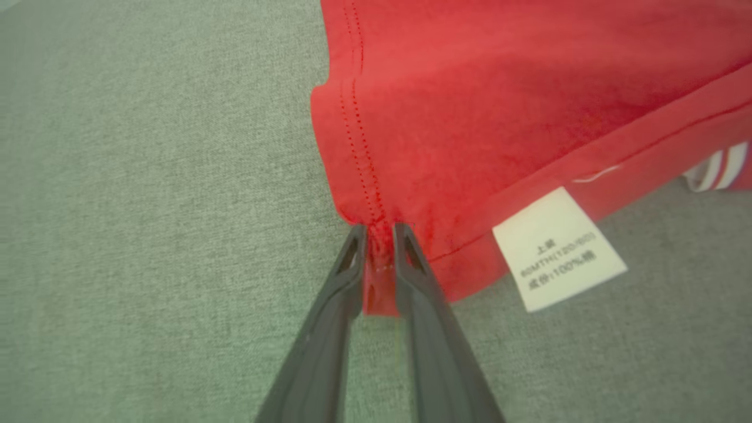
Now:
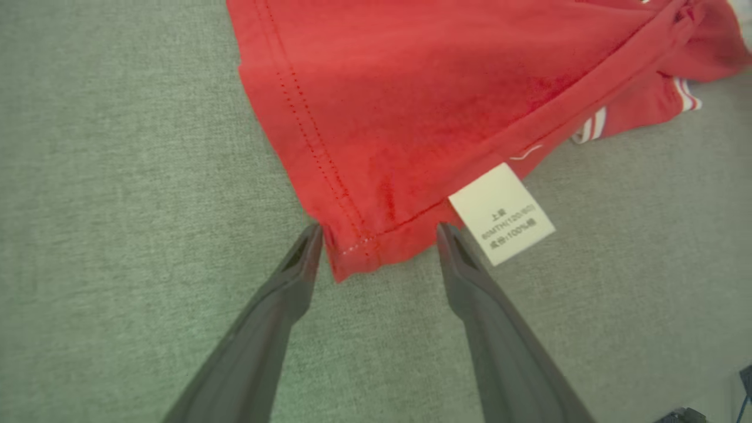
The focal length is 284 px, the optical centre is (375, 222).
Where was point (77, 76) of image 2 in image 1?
[248, 129]
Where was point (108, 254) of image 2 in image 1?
[292, 299]
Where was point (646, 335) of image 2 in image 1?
out of view
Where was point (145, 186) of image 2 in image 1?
[321, 232]
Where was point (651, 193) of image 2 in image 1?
out of view
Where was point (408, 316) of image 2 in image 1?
[598, 372]
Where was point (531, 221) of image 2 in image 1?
moved
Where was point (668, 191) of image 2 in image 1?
out of view
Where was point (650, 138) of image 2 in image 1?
out of view
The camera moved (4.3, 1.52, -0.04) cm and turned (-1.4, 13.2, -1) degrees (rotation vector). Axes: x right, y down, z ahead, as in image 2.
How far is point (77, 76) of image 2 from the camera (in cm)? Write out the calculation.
Match in image 1: (248, 129)
Lens distortion: too large to triangulate
Estimated depth ≈ 11.7 cm
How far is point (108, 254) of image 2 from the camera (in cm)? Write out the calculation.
Match in image 1: (292, 299)
Lens distortion: too large to triangulate
Estimated depth ≈ 10.4 cm
